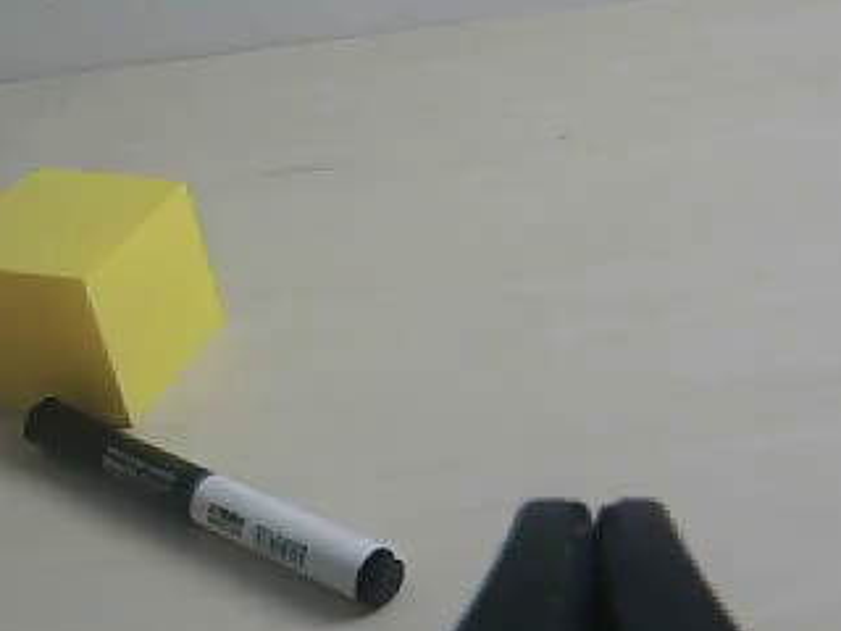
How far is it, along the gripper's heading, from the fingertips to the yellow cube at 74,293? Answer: 26.9 centimeters
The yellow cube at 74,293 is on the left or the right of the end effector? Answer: Left
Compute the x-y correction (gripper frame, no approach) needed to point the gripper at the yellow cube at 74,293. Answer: Left by 15.4 centimeters, down by 8.2 centimeters
